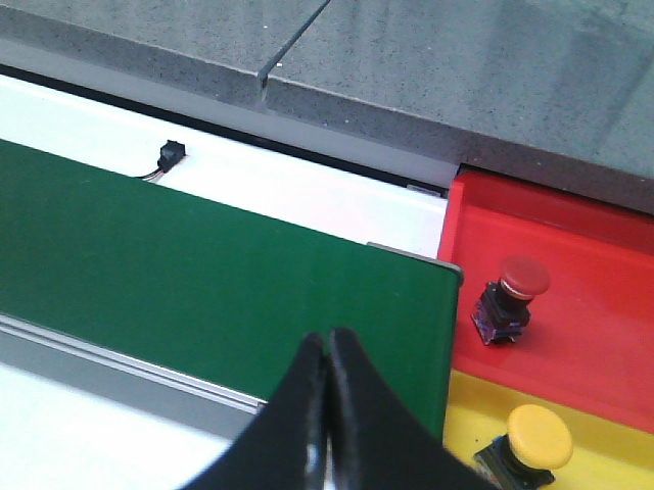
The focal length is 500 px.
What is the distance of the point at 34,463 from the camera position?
325 mm

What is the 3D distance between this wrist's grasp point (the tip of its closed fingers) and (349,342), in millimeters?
14

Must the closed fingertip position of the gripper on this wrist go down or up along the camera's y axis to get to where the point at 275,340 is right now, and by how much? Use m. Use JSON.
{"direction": "down", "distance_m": 0.038}

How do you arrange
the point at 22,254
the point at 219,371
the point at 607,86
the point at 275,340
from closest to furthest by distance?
the point at 219,371
the point at 275,340
the point at 22,254
the point at 607,86

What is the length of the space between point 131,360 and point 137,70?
36.9 centimetres

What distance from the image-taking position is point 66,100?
1.979ft

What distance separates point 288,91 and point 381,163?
0.129 meters

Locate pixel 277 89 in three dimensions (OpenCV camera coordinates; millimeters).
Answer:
(-48, -150, 524)

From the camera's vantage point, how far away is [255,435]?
0.073 m

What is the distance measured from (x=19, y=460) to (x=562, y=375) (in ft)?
1.314

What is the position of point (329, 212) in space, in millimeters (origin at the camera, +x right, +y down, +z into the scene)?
(6, -21, 522)

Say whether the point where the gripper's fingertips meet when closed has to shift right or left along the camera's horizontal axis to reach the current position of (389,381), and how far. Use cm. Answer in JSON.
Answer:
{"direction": "right", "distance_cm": 3.9}

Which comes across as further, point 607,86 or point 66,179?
point 607,86

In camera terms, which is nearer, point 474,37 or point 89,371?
point 89,371

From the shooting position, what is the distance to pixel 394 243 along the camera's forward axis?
0.503 m

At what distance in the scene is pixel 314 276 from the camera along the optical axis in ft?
1.223

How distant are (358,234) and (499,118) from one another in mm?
188

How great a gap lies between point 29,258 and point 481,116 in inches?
16.73

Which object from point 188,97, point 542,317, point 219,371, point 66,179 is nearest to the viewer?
point 219,371

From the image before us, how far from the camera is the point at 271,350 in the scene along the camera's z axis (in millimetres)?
325

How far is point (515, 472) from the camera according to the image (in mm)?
314

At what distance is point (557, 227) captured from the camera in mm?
544

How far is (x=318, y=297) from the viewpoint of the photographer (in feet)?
1.178

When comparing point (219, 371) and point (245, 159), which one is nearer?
point (219, 371)

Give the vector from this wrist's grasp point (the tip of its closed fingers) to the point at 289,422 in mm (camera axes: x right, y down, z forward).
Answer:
(-8, -3, -40)

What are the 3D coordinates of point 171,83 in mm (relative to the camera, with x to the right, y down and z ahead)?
(-168, -165, 557)

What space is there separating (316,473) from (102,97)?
0.638 m
